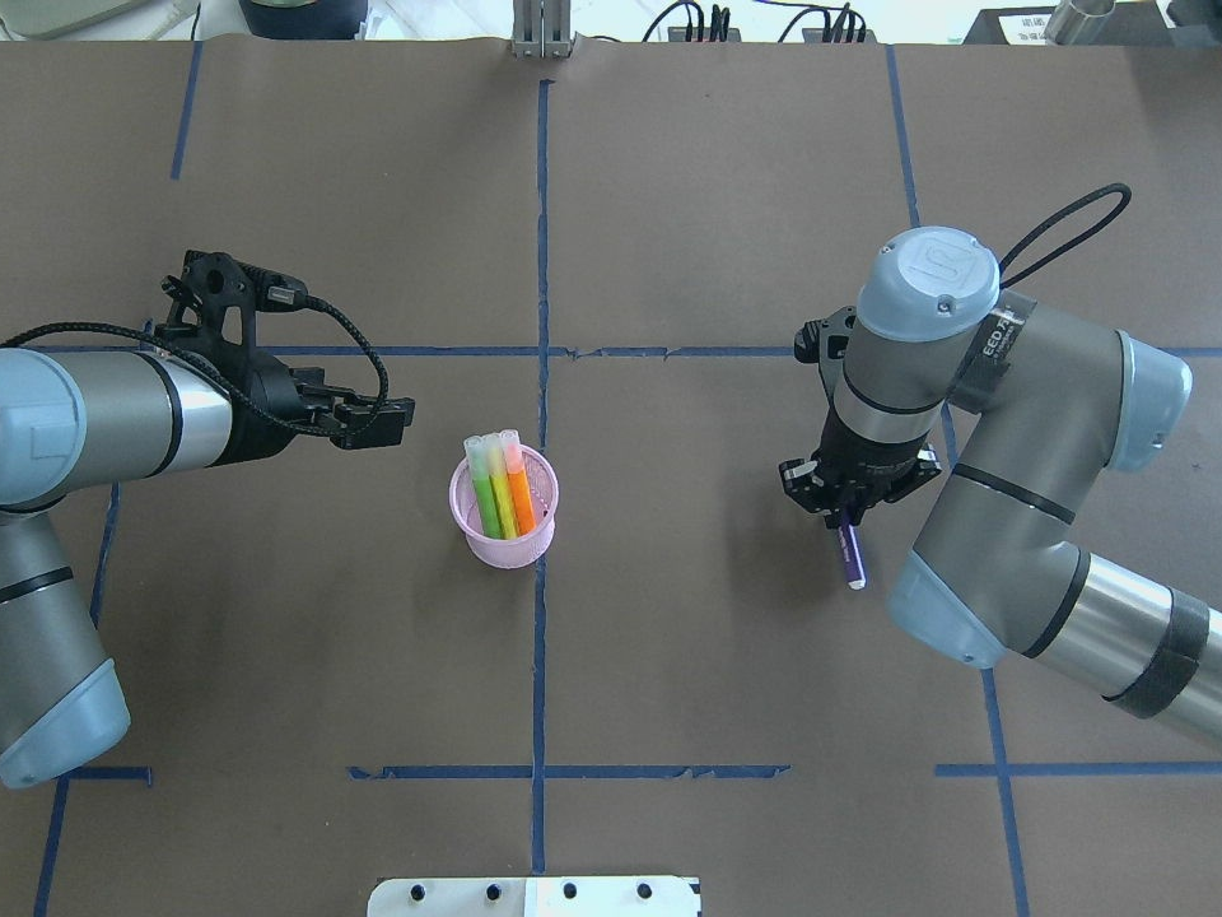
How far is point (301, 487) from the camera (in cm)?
84.9
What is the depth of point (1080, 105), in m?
1.022
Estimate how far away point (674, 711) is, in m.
0.774
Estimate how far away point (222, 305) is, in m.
0.551
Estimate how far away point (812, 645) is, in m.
0.796
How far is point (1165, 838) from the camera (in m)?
0.740
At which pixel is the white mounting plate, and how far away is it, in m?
(392, 895), 0.710 m
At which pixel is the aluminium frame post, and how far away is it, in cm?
(540, 28), 99.4 cm
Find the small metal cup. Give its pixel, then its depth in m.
(1071, 22), 1.076 m
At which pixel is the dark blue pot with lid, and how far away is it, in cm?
(267, 18), 111.1 cm
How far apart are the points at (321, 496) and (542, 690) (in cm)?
27.7
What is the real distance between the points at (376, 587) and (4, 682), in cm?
34.9
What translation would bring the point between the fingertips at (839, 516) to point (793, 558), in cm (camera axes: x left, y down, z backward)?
4.4, 3.9, 0.5
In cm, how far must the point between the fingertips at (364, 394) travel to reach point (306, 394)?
9.4
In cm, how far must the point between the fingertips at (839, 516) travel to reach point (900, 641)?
12.3
